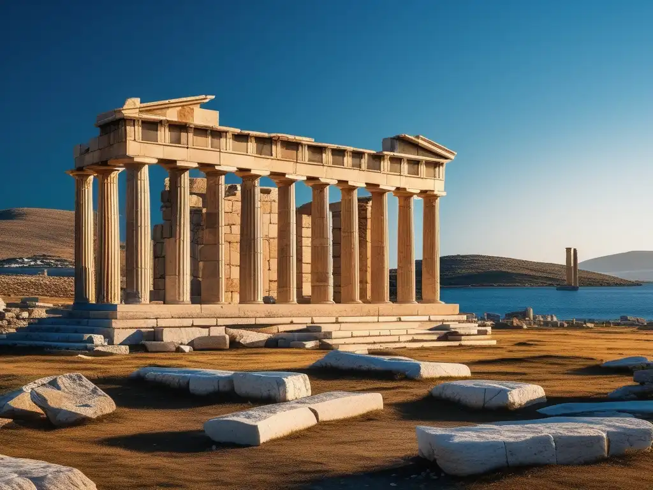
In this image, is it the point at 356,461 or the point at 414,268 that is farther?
the point at 414,268

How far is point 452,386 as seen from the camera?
1391 centimetres

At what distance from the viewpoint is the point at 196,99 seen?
95.0 feet

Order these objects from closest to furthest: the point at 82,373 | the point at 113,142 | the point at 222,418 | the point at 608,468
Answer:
the point at 608,468 < the point at 222,418 < the point at 82,373 < the point at 113,142

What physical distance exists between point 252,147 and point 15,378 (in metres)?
15.9

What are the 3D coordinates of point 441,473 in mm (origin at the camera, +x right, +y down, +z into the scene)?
(1215, 2414, 8633)

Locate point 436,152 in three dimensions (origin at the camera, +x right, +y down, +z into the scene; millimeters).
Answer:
(4906, -4138, 36469)

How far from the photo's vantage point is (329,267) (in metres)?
32.8

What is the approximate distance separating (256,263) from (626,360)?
14800 mm

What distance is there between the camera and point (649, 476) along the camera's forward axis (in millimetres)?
8586

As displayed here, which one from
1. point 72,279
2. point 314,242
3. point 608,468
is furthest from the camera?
point 72,279

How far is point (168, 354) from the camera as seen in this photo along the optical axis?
23641mm

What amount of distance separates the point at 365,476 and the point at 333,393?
415 cm

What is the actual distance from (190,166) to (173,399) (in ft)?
48.8

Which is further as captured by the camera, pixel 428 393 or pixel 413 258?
pixel 413 258

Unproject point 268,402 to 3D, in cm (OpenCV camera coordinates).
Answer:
(-96, 261, 1356)

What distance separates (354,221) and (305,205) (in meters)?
7.80

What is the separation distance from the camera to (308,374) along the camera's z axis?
1764 centimetres

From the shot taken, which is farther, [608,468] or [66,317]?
[66,317]

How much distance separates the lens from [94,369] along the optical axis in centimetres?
1845

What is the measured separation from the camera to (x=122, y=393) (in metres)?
15.1

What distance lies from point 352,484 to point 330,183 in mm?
24814

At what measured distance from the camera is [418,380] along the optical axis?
1644 cm
